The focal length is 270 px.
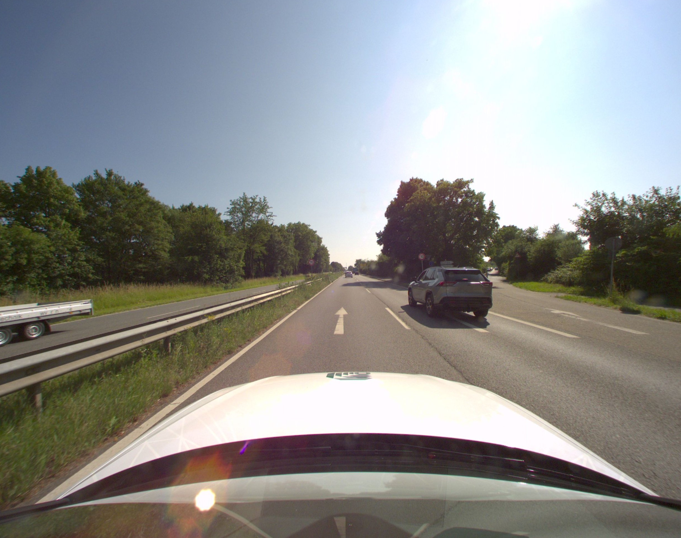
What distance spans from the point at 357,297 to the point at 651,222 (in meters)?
17.9

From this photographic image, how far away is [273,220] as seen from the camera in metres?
46.5

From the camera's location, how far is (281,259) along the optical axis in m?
58.4

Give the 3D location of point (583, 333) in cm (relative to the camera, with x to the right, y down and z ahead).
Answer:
(604, 158, 660)

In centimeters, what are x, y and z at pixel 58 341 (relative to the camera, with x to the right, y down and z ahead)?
(-779, 198, 758)

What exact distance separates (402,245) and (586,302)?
2715 centimetres

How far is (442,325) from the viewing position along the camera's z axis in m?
7.50

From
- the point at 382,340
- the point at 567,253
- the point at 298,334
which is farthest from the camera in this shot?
the point at 567,253

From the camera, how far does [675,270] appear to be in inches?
517

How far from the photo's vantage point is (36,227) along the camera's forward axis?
884 inches

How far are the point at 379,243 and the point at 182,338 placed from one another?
37319 mm

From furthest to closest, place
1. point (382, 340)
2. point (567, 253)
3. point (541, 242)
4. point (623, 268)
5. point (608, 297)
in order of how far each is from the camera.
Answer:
point (541, 242) → point (567, 253) → point (623, 268) → point (608, 297) → point (382, 340)

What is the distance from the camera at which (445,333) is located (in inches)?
253

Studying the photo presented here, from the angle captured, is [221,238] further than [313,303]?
Yes

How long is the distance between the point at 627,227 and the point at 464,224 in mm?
17714

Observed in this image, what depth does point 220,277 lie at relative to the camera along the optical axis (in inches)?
1213

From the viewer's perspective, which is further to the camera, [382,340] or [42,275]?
[42,275]

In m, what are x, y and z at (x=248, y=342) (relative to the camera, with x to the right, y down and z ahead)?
(-2.05, 1.63, 6.04)

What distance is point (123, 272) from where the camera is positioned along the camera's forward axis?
29.0 meters

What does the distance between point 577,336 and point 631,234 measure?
17.1 meters

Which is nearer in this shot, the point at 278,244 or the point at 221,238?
the point at 221,238

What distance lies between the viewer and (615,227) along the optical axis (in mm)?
16639

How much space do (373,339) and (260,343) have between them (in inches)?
99.8
